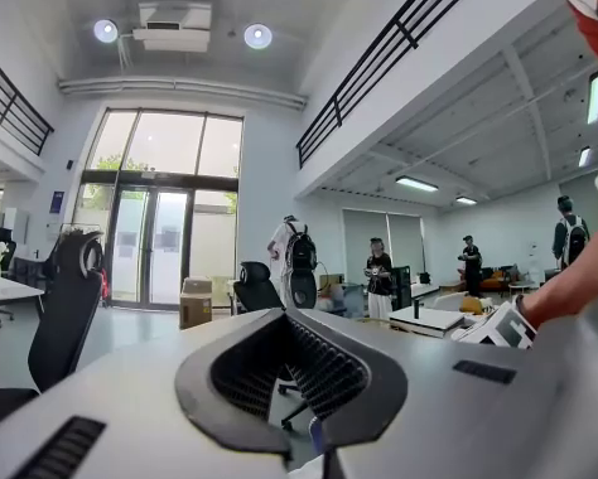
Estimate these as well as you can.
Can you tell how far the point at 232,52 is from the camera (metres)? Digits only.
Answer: 3.15
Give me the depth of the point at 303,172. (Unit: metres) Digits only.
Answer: 3.84
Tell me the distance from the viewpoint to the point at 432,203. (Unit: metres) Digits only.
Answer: 5.74
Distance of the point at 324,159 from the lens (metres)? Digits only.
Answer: 3.04
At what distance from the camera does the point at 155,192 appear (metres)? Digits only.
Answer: 3.27
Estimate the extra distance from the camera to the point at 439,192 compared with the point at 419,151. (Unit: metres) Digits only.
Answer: 1.83
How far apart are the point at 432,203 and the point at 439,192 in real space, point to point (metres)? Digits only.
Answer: 1.31
